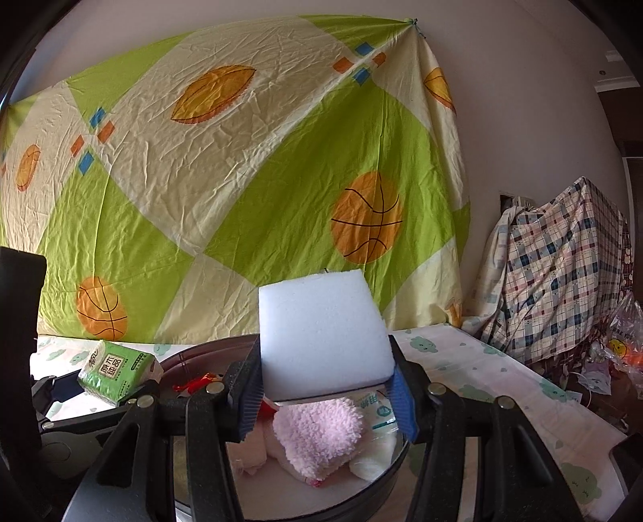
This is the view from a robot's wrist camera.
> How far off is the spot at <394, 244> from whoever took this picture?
About 44.0 cm.
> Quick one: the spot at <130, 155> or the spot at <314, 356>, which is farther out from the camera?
The spot at <130, 155>.
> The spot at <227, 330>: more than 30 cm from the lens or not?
Yes.
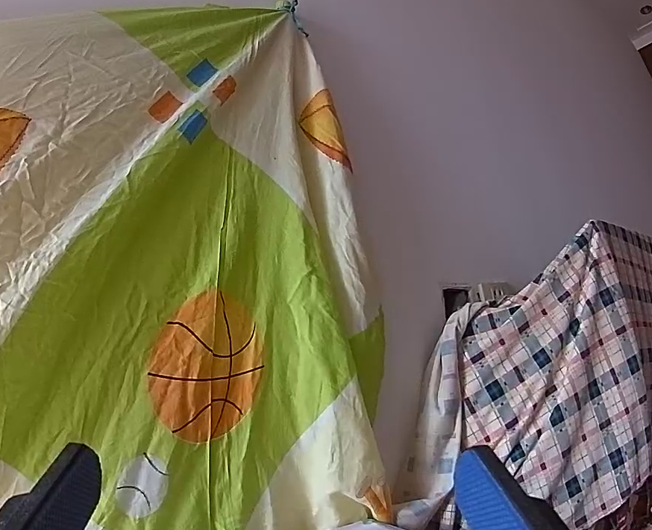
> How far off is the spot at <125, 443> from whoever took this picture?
About 41.9 cm.
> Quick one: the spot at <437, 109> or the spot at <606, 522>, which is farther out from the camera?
The spot at <437, 109>.
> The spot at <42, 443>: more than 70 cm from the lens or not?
No.
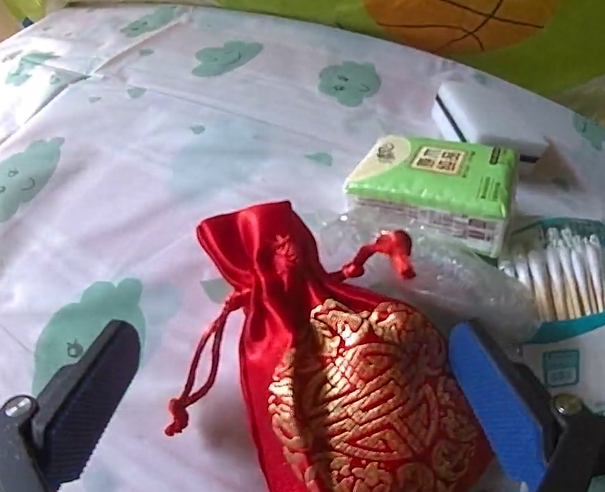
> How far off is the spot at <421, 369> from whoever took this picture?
About 9.5 cm.
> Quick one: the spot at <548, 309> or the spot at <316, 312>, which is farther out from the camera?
The spot at <548, 309>.
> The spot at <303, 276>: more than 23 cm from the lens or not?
No.
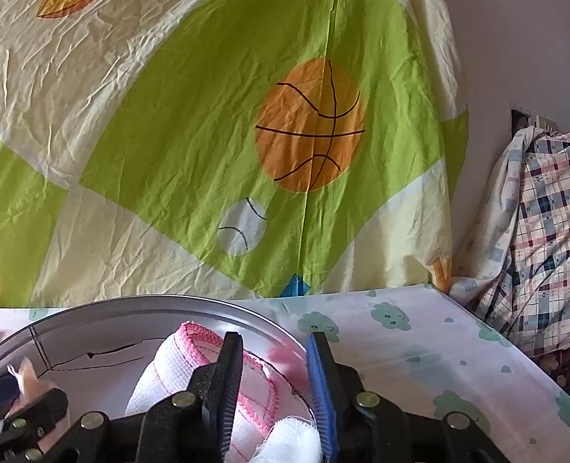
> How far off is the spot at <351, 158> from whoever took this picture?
About 36.5 cm.
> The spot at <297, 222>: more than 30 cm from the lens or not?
Yes.
